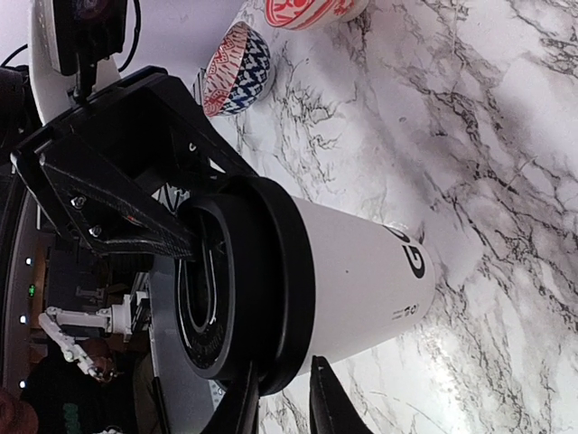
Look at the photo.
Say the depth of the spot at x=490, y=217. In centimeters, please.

13.4

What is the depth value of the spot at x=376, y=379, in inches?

7.0

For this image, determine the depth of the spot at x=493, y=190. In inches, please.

5.2

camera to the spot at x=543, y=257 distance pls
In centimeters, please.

10.8

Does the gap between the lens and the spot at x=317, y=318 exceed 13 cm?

No.

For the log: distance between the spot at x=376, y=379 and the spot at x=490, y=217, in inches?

4.8

